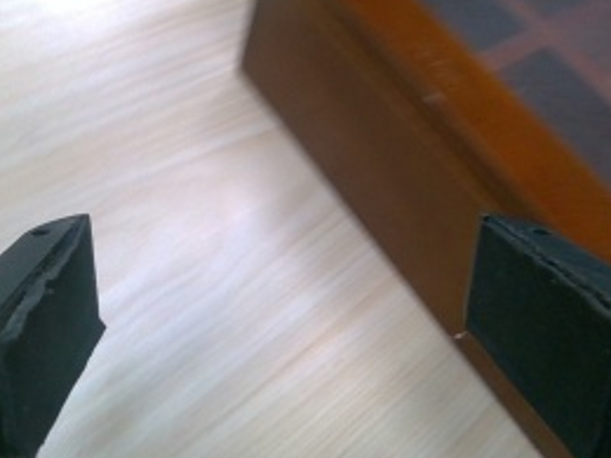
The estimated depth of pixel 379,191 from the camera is 7 inches.
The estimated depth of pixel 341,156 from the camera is 7 inches.
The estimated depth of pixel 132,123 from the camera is 7 inches.
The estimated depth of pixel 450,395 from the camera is 7 inches.
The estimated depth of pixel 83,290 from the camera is 3 inches.
